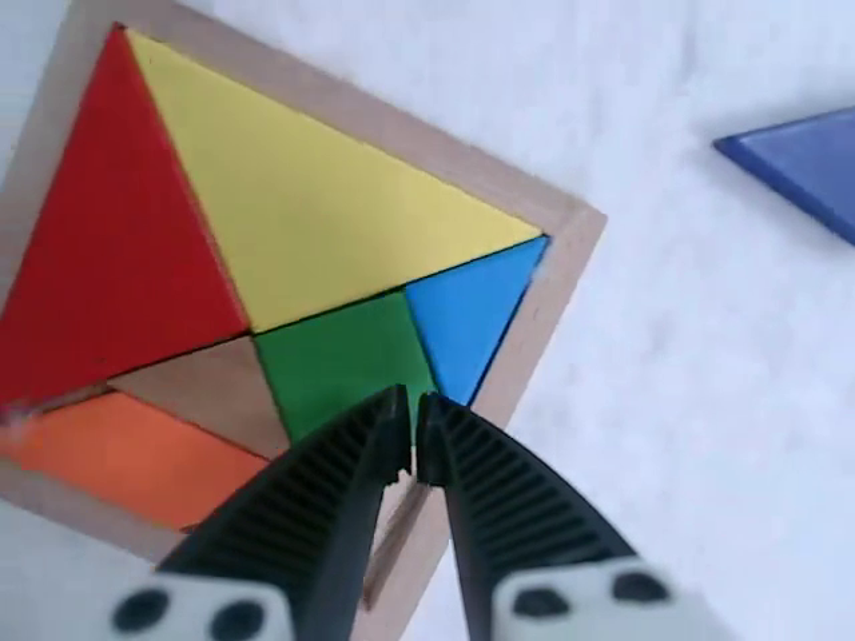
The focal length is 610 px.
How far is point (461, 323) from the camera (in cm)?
14.3
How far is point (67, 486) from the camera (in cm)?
14.3
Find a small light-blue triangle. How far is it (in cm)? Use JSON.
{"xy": [468, 314], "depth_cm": 14.3}
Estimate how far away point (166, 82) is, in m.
0.132
